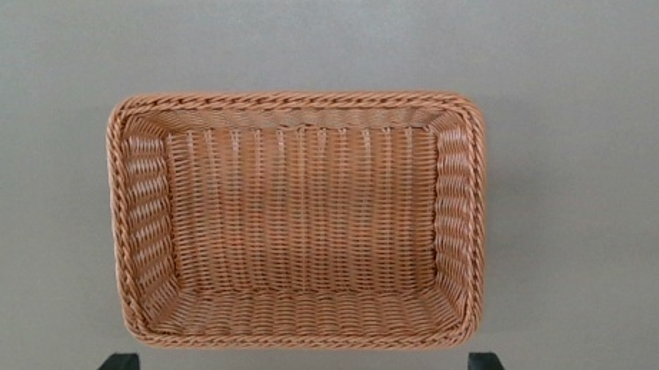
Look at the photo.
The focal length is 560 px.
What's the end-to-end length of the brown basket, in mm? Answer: About 334 millimeters.
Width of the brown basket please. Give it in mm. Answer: About 237 millimeters.
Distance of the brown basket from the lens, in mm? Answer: About 565 millimeters.
